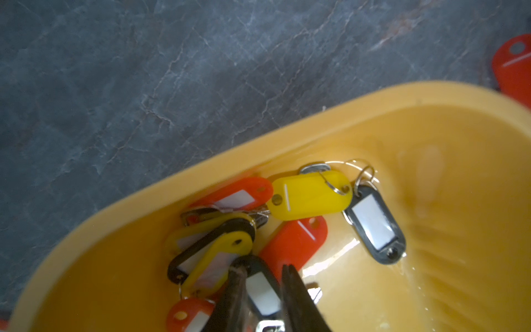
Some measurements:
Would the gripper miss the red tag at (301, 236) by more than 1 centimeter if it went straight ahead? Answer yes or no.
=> yes
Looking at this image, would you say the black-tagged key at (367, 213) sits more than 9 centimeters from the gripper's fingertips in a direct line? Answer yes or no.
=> no
